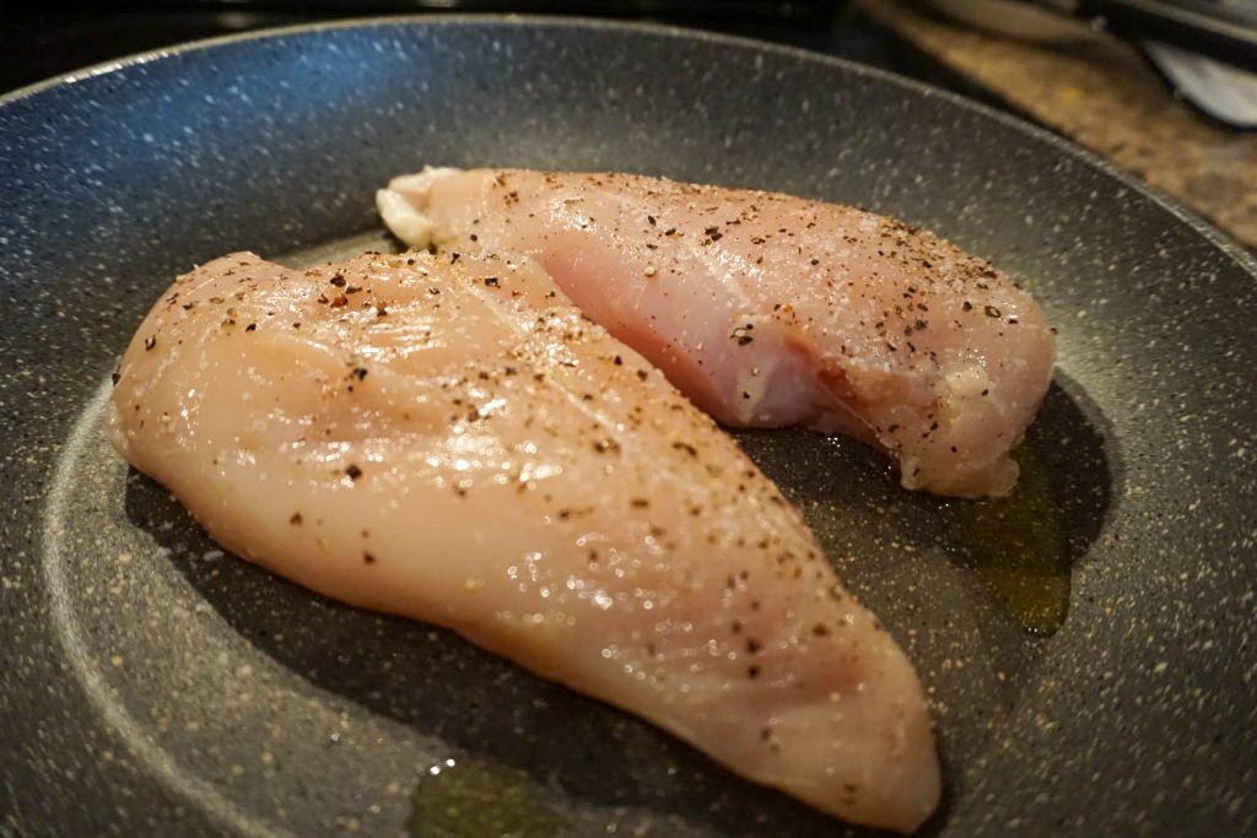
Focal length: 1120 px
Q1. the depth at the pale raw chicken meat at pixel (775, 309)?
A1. 0.265 m.

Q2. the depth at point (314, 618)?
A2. 0.232 m.

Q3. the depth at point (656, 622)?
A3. 0.212 m.

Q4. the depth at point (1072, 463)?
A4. 0.276 m.

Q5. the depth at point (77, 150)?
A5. 0.299 m.

